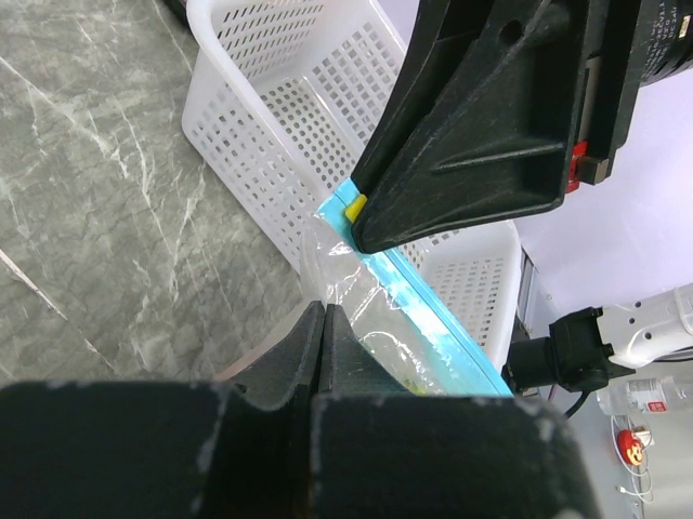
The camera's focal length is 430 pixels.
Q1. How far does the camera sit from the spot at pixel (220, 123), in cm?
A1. approximately 28.6 cm

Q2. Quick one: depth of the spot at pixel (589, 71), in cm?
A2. approximately 13.6 cm

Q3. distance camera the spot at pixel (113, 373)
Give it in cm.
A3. approximately 24.1 cm

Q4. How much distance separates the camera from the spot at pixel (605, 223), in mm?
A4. approximately 719 mm

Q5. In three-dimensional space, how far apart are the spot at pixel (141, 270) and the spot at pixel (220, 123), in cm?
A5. approximately 11.1 cm

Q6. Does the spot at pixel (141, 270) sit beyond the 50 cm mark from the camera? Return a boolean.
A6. false

